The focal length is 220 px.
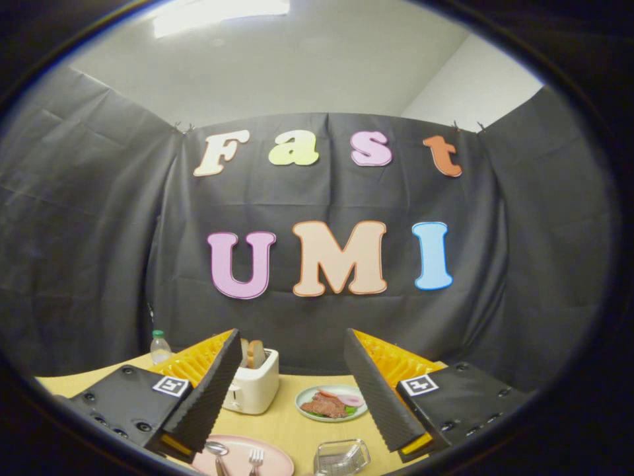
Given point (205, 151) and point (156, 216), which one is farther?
point (205, 151)

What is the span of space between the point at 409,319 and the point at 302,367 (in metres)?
0.453

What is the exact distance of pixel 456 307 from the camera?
26.23 inches

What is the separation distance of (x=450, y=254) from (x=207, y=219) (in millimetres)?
1043

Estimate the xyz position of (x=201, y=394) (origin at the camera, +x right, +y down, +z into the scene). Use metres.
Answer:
(-0.045, 0.073, 0.055)

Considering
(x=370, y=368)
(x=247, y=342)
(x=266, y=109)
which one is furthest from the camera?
(x=266, y=109)

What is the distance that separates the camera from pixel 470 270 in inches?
27.11

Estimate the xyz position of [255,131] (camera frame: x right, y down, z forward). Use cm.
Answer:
(-31.7, -65.8, 99.7)

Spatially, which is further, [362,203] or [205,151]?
[205,151]

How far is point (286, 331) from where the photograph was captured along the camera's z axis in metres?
0.728

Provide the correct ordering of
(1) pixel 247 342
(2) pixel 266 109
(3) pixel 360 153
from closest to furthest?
(1) pixel 247 342 → (3) pixel 360 153 → (2) pixel 266 109

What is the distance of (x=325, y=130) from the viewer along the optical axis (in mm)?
952

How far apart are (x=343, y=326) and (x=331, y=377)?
223 mm

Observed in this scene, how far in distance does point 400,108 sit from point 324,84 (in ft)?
2.555

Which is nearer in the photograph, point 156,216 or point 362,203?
point 362,203

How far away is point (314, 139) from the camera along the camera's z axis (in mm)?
947

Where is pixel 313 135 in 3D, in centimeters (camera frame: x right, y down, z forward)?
(-0.9, -57.5, 95.4)

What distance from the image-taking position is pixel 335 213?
2.771ft

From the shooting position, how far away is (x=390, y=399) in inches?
2.26

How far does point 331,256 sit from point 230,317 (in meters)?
0.485

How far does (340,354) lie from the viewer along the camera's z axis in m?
0.691

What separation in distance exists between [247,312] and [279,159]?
0.775 metres

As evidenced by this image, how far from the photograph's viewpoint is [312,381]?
568mm
